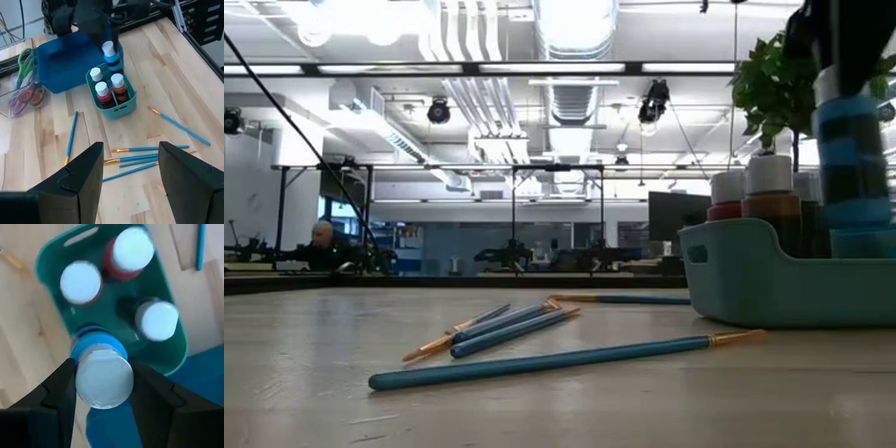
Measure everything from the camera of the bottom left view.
The surface at <172, 377> lies at a distance from the white cap located at <102, 379> of about 14.9 cm.
Comparing how far the surface at <205, 307> and the white cap located at <102, 379> are from the camera, the farther is the surface at <205, 307>.
The depth of the surface at <178, 244> is 23.6 cm.
The z-distance from the camera to the surface at <114, 302> is 23.9 cm.
Looking through the camera, the surface at <98, 264> is about 22.4 cm away.
The depth of the surface at <204, 342> is 26.5 cm.
The estimated depth of the surface at <172, 377> from the camera is 22.2 cm.
The distance separating the surface at <178, 244> and the surface at <114, 302> is roughly 9.6 cm.
